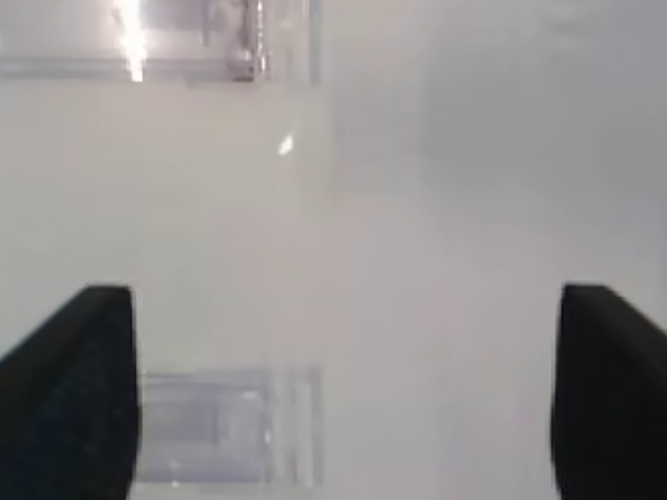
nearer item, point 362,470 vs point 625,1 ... Point 625,1.
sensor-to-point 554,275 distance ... 29.4 cm.
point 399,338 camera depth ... 30.1 cm.
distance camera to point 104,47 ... 28.2 cm.
